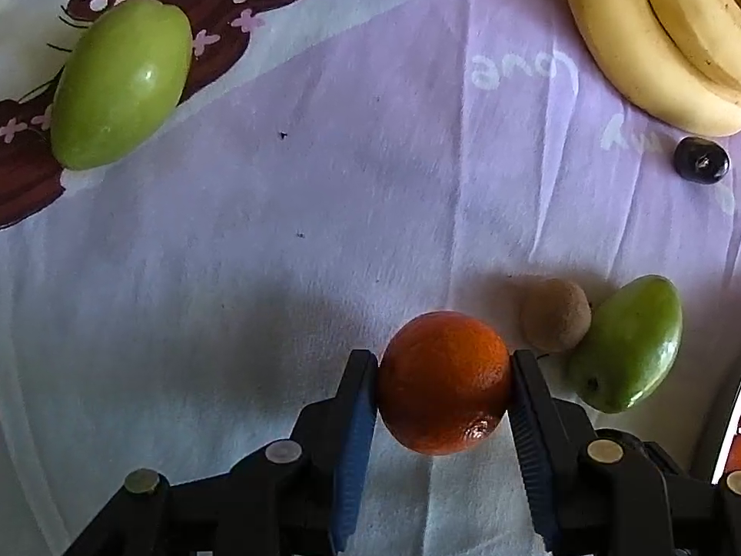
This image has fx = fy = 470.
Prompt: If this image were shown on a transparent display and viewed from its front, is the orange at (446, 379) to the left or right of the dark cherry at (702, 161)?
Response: left

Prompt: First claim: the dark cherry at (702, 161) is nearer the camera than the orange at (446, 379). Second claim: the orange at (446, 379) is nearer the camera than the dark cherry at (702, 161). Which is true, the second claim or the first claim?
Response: the second claim

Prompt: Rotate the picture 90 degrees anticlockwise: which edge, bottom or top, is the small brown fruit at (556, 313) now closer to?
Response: top

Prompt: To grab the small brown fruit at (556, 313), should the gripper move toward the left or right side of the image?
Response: right

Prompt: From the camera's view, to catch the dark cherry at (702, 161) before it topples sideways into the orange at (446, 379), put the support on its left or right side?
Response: left

